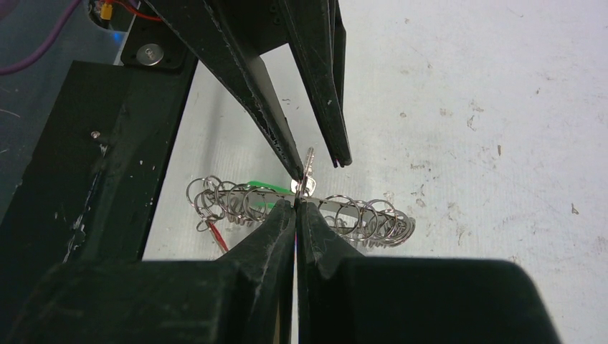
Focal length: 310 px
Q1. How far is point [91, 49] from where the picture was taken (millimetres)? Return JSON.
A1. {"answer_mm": 357}

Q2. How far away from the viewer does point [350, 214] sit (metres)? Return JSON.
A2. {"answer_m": 0.182}

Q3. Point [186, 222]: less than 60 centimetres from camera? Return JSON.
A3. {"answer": true}

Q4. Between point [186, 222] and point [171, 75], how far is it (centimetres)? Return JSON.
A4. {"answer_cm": 17.0}

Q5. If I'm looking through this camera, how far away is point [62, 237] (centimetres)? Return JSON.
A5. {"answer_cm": 28.6}

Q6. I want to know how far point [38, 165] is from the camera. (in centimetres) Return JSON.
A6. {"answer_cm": 30.8}

